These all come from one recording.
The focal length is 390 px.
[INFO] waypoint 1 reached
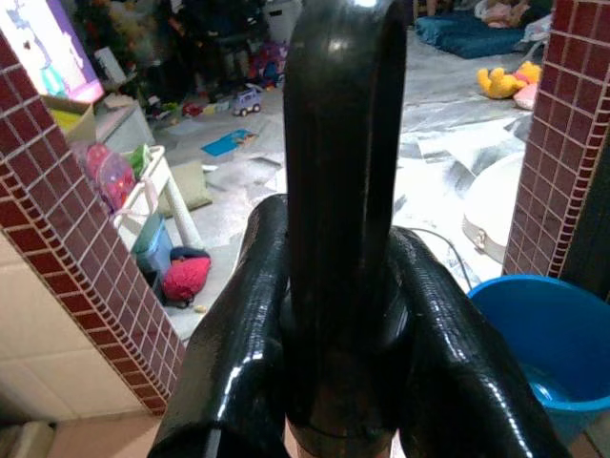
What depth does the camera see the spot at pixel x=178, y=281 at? 121.7 cm
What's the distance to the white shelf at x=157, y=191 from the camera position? 117.3 cm
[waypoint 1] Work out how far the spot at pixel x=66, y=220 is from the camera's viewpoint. 67.1 cm
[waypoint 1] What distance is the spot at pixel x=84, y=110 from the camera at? 112.6 cm
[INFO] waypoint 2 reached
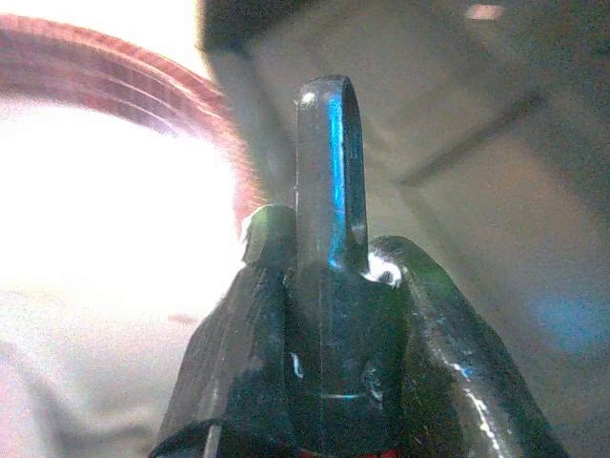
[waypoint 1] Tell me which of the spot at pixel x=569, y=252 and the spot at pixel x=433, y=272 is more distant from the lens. The spot at pixel x=569, y=252
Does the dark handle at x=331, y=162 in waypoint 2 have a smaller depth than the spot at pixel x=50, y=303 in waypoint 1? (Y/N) Y
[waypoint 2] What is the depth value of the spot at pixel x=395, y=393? 6.5 cm
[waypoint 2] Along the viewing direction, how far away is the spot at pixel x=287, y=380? 6.8 cm
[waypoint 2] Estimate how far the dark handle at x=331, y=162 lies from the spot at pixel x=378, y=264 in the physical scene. 2.2 cm
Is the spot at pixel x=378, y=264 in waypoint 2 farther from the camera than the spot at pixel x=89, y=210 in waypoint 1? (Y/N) N
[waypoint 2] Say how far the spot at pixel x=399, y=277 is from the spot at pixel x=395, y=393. 2.0 cm
